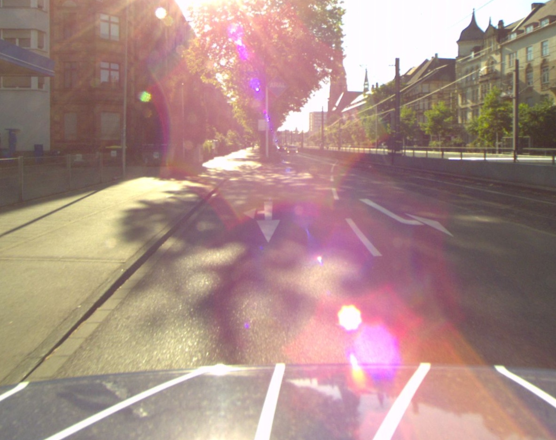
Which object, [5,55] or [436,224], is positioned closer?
[436,224]

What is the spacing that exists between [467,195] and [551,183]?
2.53 m

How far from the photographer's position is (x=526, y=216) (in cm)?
925

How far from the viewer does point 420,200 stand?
1172cm

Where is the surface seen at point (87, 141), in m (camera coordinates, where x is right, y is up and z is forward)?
(-13.89, 5.79, 30.72)

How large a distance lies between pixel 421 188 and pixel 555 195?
394 cm

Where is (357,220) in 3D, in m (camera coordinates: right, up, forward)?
(1.71, 0.04, 9.28)

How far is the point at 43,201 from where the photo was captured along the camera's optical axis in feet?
35.8

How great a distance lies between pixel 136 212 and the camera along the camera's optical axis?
10099 millimetres

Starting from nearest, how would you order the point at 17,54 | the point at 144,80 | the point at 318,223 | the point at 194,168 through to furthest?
the point at 318,223 < the point at 17,54 < the point at 194,168 < the point at 144,80

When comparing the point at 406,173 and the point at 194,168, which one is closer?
the point at 406,173

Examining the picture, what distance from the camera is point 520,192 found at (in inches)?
530

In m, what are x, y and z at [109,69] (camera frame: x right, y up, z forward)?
(-12.36, 10.99, 29.97)

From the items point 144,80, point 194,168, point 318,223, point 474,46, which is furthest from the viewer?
point 474,46

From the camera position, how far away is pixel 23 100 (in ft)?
94.0

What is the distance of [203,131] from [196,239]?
24822mm

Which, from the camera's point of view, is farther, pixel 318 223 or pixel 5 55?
pixel 5 55

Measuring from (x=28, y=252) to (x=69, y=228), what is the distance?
169 cm

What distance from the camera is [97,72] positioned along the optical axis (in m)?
29.3

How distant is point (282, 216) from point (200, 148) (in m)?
22.9

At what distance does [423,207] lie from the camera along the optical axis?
10559 millimetres

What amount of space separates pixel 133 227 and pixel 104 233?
0.71 metres

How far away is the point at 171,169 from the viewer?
25.6 metres
